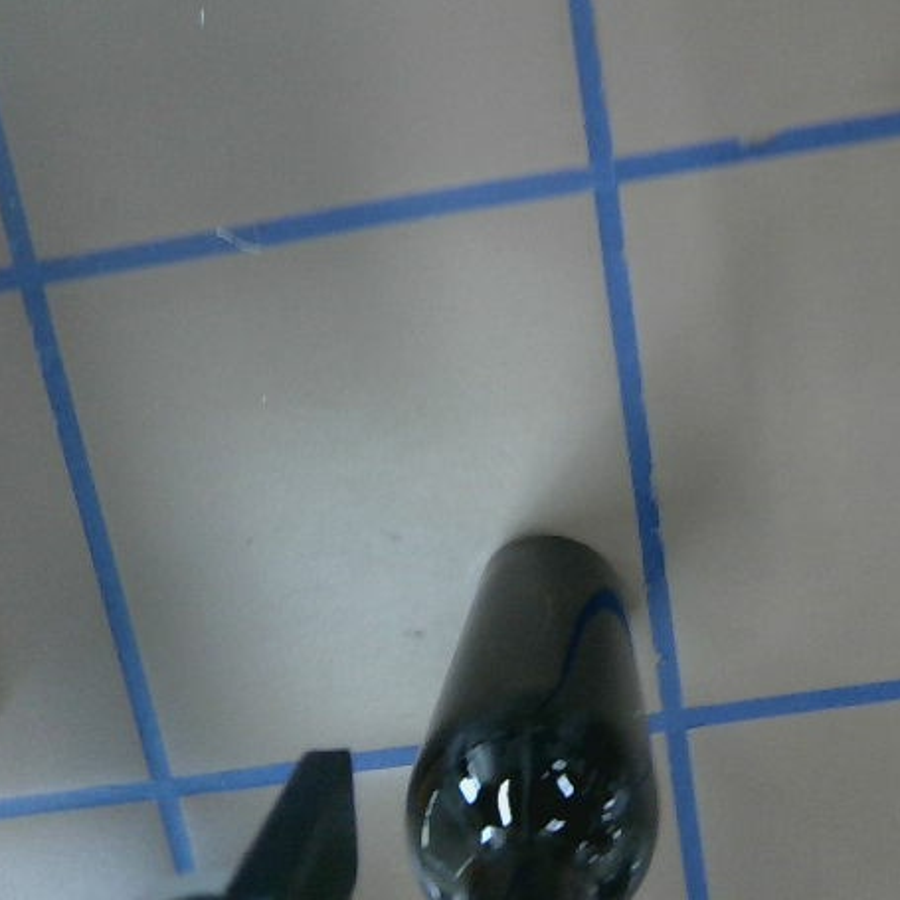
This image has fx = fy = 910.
In the wrist camera image, what side-to-side and up-down translation aligns the tool tip with the bottle at (529, 806)? Roughly is fine. -> left: 1 in, then down: 2 in
how far away is the bottle at (529, 806) from the camera in this shot
Roughly is fine. -> 9 in
